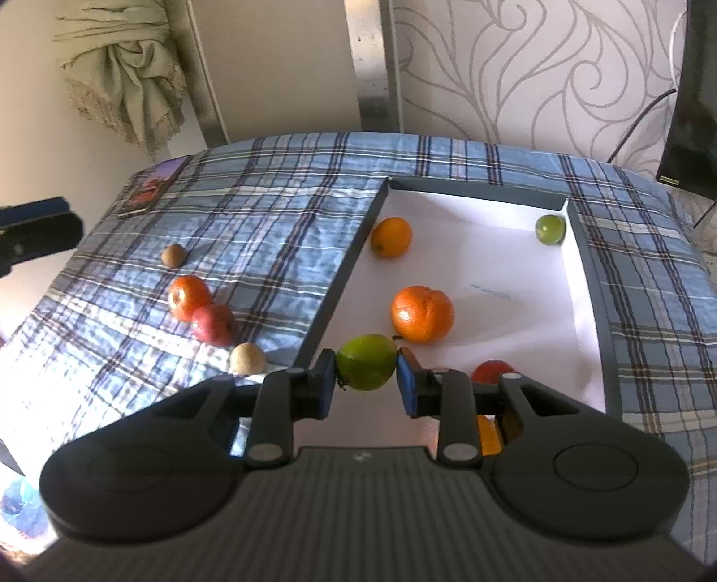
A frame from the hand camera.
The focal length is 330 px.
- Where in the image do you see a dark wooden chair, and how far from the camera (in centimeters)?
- No dark wooden chair in this image
- Distance of point 597,152 from the lens?
- 44.7 centimetres
- How much distance separates the camera from the plaid cloth located at 291,211?
- 34.5 centimetres
- Give a pixel on a pale round fruit, and its distance along the optical axis in centimeters.
- 248,358, 20.3 centimetres
- distance the orange-red fruit located at 189,297 and point 308,360
- 12.4 centimetres
